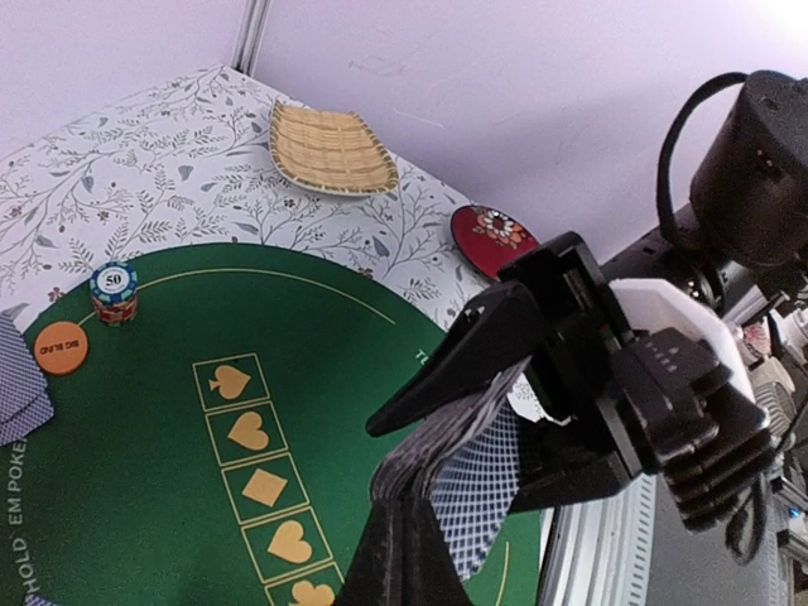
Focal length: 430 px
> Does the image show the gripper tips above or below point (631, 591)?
Above
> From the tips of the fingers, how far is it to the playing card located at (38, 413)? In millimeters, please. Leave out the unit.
302
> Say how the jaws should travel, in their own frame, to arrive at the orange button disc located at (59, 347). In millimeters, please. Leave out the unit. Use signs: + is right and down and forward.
(-274, 65, 163)
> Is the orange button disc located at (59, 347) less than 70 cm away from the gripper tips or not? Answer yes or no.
Yes
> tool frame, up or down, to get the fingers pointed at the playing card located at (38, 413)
down
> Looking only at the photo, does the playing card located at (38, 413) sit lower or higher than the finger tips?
Higher
